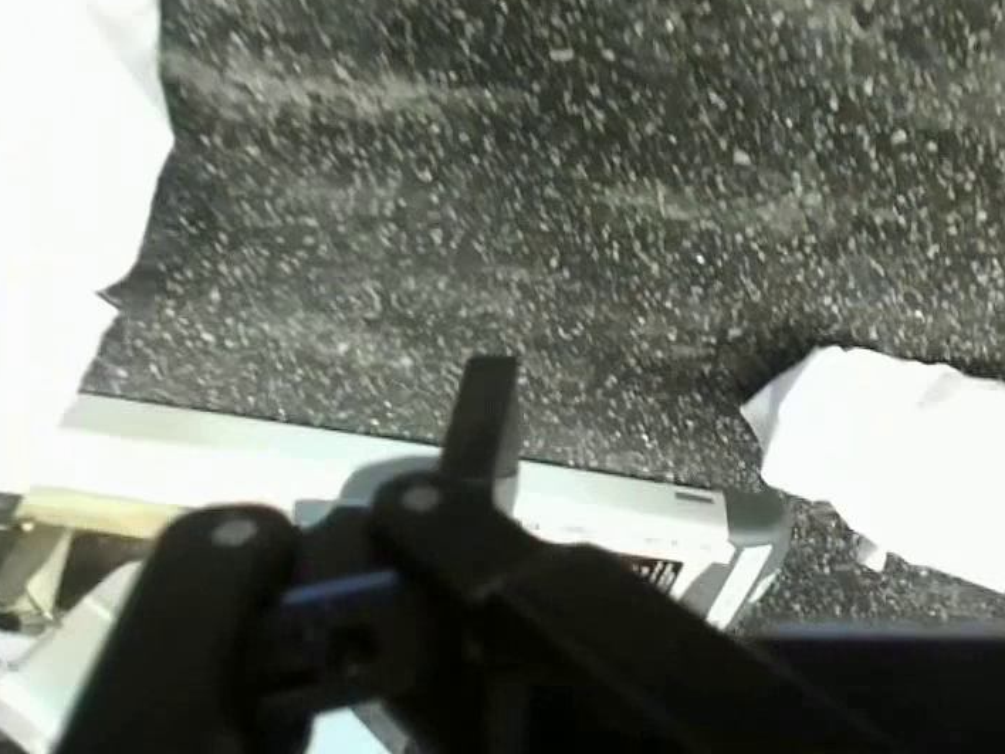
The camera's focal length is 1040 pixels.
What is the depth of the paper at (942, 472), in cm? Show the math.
True span ≈ 6.5 cm
Edge pixels: (924, 566), (962, 375)
Span in pixels = √((962 - 924)² + (566 - 375)²) = 195 px
Distance from the camera = focal length × true span / span in pixels = 1040 × 6.5 / 195 = 34.7 cm
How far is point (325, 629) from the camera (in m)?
0.095
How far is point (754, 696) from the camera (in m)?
0.077
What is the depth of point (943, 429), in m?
0.344
